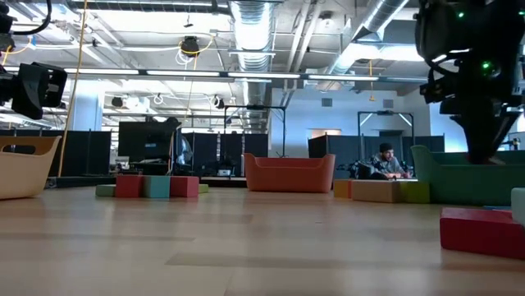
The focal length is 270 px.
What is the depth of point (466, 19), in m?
0.315
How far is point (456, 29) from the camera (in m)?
0.316
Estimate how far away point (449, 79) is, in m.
0.386
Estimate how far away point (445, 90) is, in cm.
39.3
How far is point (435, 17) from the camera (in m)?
0.332
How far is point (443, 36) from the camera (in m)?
0.321
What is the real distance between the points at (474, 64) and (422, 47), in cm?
7.9
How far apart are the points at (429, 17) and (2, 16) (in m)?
0.503
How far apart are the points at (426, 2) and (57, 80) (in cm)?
49.0
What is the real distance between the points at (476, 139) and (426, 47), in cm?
14.6
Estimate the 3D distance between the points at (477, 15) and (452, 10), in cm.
3.3
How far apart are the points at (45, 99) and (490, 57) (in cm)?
59.1
